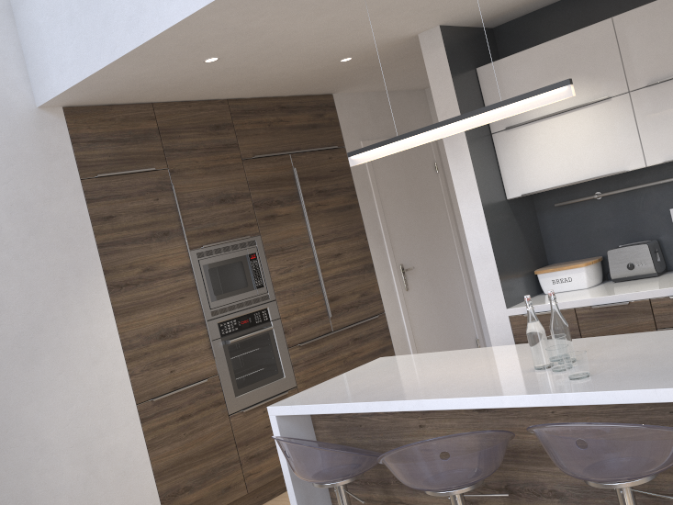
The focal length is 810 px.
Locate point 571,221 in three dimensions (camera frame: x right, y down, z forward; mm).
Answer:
(1411, -184, 4981)

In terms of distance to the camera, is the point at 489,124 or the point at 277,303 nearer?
the point at 489,124

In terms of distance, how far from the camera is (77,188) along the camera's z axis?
4282 millimetres

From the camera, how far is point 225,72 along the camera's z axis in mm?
4460

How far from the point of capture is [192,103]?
497cm

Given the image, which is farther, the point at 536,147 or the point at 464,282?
the point at 464,282

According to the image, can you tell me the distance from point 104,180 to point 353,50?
1.60 meters

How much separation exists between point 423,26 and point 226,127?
1395 millimetres

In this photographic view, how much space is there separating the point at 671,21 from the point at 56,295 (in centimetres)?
337

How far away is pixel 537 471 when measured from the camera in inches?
113

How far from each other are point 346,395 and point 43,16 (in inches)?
94.9

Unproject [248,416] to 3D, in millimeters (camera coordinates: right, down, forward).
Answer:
(-534, 992, 4892)

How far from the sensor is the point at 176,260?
4690mm

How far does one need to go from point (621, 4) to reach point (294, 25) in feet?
6.31

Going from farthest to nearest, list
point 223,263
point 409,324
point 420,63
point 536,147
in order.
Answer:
point 223,263
point 409,324
point 420,63
point 536,147

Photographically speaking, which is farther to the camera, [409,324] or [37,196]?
[409,324]

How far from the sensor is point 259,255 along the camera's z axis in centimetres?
518

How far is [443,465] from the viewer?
8.60 ft

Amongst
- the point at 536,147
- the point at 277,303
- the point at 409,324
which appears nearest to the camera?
the point at 536,147

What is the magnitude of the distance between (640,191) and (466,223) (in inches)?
38.5

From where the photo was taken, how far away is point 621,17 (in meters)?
4.28

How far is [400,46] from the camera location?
4.95m

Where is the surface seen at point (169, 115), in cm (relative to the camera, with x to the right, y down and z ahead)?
(-100, -82, 483)
